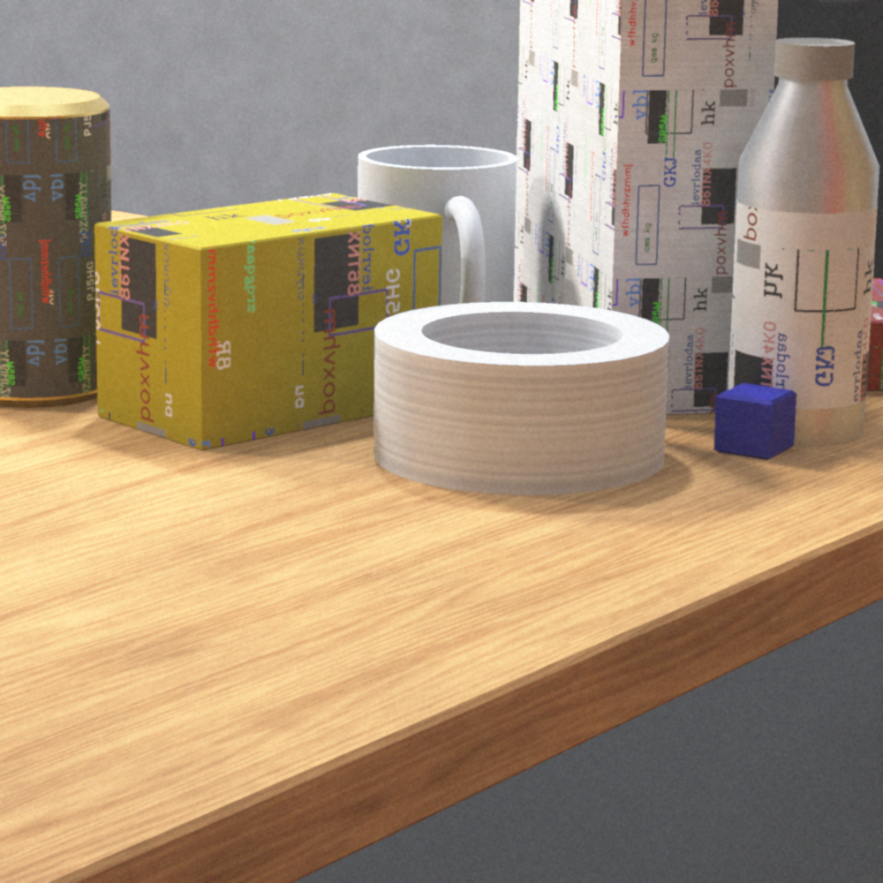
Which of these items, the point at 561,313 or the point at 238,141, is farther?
the point at 238,141

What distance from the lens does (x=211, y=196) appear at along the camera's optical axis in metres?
4.919

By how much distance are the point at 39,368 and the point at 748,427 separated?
28.4cm

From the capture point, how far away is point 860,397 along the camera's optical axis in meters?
1.026

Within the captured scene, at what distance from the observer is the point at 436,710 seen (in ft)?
2.396

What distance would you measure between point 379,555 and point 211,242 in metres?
0.176

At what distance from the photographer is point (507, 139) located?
474.8 cm

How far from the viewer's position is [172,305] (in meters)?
0.995

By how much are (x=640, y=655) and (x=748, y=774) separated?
5.677ft

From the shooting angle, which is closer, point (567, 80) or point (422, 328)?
point (422, 328)

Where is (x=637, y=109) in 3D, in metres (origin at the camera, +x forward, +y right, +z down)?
(1.027, 0.077, -0.130)

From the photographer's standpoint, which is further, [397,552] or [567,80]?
[567,80]

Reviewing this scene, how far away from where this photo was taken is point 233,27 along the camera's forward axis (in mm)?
4829

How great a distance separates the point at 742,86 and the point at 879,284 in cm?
17.8

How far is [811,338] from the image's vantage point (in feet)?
3.305

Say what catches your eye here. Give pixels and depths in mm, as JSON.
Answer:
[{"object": "block", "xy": [755, 421], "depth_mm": 995}, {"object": "box", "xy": [254, 313], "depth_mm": 1000}]

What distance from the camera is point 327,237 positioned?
1.017 meters

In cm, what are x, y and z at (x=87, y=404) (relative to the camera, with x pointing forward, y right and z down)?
(106.5, -14.3, -1.5)
